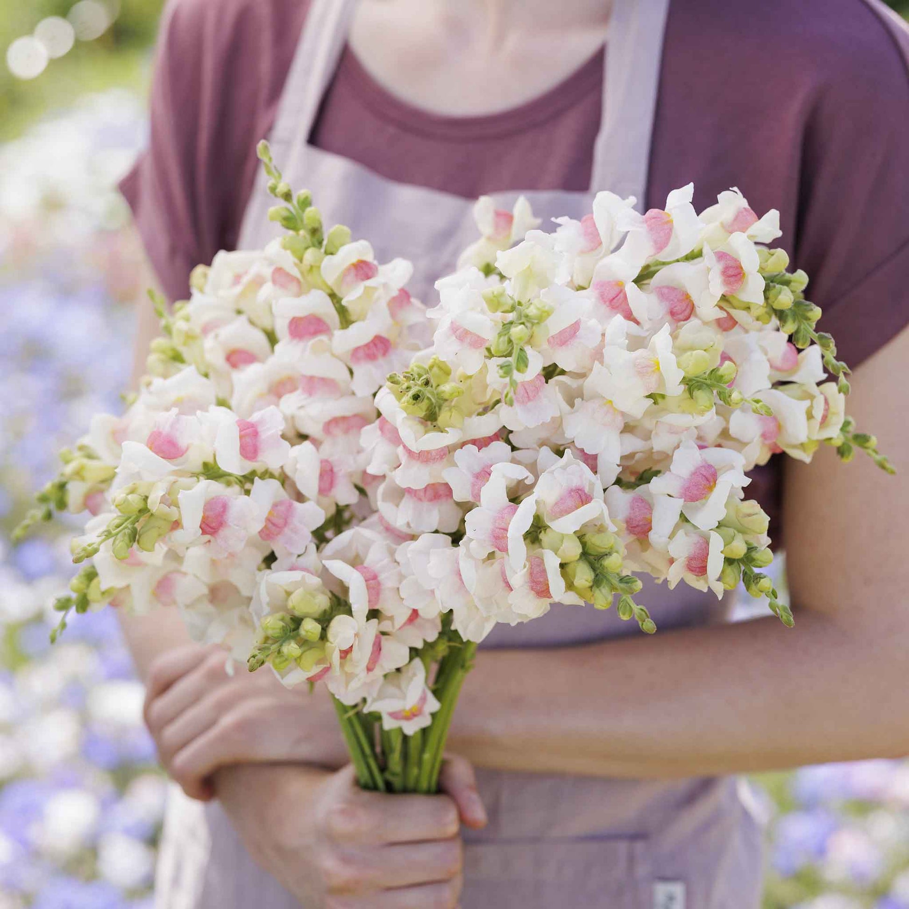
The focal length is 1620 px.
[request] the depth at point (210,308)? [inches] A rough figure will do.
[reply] Around 30 in
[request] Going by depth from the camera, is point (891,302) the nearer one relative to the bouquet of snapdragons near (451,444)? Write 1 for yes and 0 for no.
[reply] 0
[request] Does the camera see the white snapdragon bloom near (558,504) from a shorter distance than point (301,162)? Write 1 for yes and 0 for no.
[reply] 1
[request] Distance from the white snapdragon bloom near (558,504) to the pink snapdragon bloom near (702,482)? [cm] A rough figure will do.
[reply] Around 6 cm
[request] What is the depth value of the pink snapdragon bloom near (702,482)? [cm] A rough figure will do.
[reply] Around 66 cm
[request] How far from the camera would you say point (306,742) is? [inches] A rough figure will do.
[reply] Around 36 in
